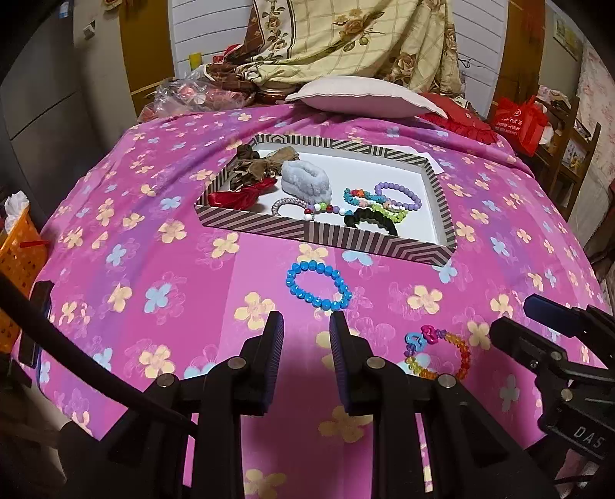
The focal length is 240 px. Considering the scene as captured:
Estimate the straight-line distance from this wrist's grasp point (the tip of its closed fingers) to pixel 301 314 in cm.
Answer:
10.1

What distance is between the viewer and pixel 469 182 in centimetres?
40.4

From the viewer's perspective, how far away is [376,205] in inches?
12.76

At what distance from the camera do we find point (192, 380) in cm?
7.1

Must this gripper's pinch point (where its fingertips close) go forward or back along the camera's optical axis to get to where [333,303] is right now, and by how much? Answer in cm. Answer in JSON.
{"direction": "forward", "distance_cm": 9.9}

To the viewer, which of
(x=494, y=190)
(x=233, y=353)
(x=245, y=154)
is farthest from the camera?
(x=494, y=190)

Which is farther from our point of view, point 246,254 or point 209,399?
point 246,254

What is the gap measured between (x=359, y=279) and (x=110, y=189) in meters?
0.56

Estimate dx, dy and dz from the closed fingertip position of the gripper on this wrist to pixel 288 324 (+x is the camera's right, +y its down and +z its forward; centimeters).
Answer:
(-1.9, 2.9, 9.2)

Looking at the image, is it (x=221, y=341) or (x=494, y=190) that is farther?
(x=494, y=190)

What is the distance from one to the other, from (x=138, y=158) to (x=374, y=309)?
643mm

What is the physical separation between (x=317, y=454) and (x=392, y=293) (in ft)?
0.58

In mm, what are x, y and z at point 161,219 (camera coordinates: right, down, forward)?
(-228, -60, 314)

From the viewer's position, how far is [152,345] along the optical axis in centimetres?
19.7

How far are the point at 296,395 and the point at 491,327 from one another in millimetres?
161

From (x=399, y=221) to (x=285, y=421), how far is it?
278 millimetres

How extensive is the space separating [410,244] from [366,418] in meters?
0.18

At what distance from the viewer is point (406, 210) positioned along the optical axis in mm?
327

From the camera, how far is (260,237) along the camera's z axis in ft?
0.95

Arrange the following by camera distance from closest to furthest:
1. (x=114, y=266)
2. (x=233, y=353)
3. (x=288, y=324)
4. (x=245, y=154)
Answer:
(x=233, y=353), (x=288, y=324), (x=114, y=266), (x=245, y=154)

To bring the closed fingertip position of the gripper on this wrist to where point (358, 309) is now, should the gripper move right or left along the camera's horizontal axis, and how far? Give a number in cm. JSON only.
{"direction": "right", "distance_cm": 5.1}

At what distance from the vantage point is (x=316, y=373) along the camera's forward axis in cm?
19.3

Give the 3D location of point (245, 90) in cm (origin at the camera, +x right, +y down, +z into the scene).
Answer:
(-24.5, -65.2, 72.7)

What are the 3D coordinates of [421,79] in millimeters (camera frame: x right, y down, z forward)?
(499, -791, 731)

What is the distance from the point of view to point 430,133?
0.50 meters

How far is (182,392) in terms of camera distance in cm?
6.4

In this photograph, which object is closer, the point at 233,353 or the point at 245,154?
the point at 233,353
